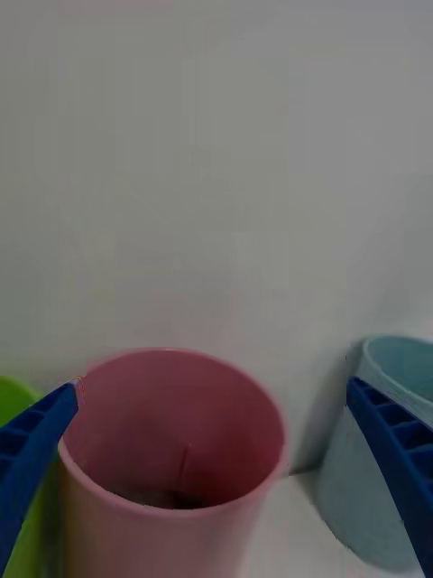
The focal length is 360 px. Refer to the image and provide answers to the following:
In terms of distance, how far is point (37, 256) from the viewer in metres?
0.28

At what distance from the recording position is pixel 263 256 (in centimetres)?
33.1

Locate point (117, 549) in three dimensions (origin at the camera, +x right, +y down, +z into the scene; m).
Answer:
(-0.057, 0.151, 0.206)

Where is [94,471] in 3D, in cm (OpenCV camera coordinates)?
(-11.2, 16.7, 32.6)

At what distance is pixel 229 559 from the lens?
0.770ft

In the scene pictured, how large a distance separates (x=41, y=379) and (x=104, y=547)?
0.511 ft

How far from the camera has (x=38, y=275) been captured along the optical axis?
11.04 inches

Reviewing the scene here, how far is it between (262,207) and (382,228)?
14.8 cm

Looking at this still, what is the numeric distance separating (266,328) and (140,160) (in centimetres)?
20.3

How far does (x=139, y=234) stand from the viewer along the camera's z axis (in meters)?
0.29

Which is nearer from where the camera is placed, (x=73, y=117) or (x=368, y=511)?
(x=73, y=117)

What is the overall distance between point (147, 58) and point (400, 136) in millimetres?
241

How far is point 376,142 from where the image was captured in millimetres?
327

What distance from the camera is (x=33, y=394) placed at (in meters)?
0.28

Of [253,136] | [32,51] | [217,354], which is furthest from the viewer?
[217,354]

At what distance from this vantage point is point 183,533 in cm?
19.4

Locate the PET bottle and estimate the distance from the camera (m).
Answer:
[167, 495], 0.383 m

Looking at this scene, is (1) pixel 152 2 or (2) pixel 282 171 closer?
(1) pixel 152 2
